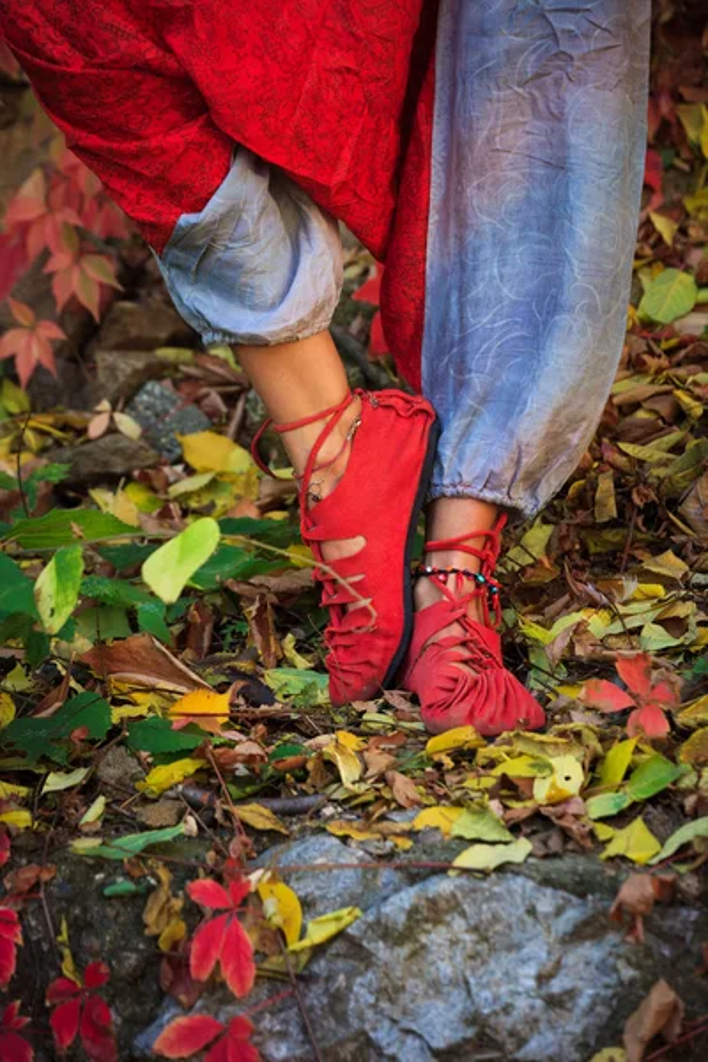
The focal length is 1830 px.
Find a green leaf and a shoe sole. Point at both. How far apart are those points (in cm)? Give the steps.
Green leaf: pixel (66, 528), depth ≈ 126.1 cm
Shoe sole: pixel (409, 554), depth ≈ 134.7 cm
Difference across the image ≈ 24.0 cm
Depth difference = 134.7 − 126.1 = 8.6 cm
Straight-line distance = √(difference across the image² + depth difference²) = √(24.0² + 8.6²) = 25.5 cm
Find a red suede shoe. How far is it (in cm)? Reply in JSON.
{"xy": [384, 535], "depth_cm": 133.9}
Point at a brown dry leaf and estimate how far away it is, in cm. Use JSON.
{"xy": [142, 664], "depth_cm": 134.4}
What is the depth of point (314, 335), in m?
1.330
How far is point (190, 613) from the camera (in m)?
1.498
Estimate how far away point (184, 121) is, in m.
1.261
